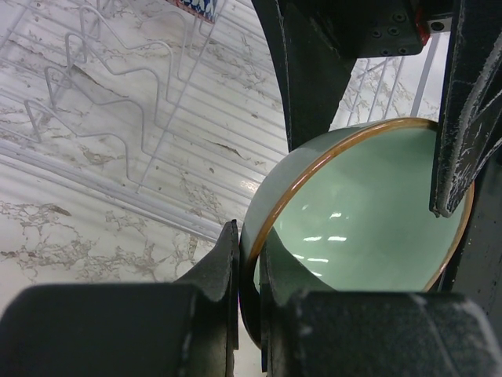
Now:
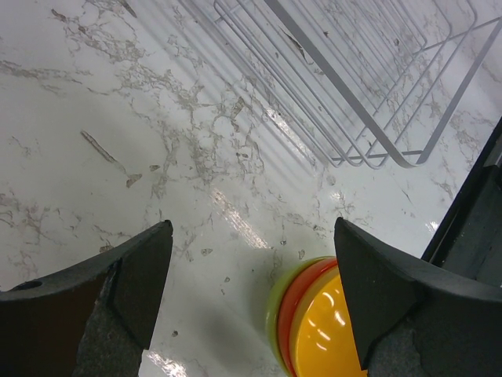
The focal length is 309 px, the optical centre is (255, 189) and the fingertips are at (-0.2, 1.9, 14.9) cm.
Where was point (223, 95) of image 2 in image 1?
[175, 241]
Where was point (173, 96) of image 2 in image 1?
[131, 268]
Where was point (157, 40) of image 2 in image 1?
[96, 225]
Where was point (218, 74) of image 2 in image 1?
[162, 223]
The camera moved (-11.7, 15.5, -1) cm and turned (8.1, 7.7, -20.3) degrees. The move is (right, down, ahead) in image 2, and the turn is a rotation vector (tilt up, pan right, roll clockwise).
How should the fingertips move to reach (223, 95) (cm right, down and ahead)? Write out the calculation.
Match in image 1: (175, 241)
Lens distortion: small
With the camera's turn undone = (175, 241) rotated by (-8.1, -7.7, 20.3) degrees = (104, 249)
Disparity in y = 249 − 95 = 154 px
Pixels from centre = 249 − 189 = 60 px
Depth = (focal length × move down − pixels from centre × move ahead) / disparity = (309 × 15.5 − 60 × (-1)) / 154 = (4789.5 − (-60)) / 154 = 4849.5 / 154 = 31.5 cm
Right of the camera = (x − centre x) × depth / focal length = (223 − 255) × 31.5 / 309 = -3.3 cm
Down from the camera = (y − centre y) × depth / focal length = (95 − 189) × 31.5 / 309 = -9.6 cm
Offset = (right, down, depth) − fingertips = (-3.3, -9.6, 31.5) − (-0.2, 1.9, 14.9) = (-3.1, -11.5, 16.6) cm
Would the fingertips close on that exact spot? no
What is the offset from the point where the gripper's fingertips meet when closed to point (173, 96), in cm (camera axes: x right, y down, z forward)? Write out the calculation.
Match in image 1: (131, 268)
Lens distortion: small
With the camera's turn undone = (131, 268) rotated by (-8.1, -7.7, 20.3) degrees = (44, 261)
Disparity in y = 261 − 96 = 165 px
Pixels from centre = 261 − 189 = 72 px
Depth = (focal length × move down − pixels from centre × move ahead) / disparity = (309 × 15.5 − 72 × (-1)) / 165 = (4789.5 − (-72)) / 165 = 4861.5 / 165 = 29.5 cm
Right of the camera = (x − centre x) × depth / focal length = (173 − 255) × 29.5 / 309 = -7.8 cm
Down from the camera = (y − centre y) × depth / focal length = (96 − 189) × 29.5 / 309 = -8.9 cm
Offset = (right, down, depth) − fingertips = (-7.8, -8.9, 29.5) − (-0.2, 1.9, 14.9) = (-7.6, -10.8, 14.6) cm
Would the fingertips close on that exact spot? no
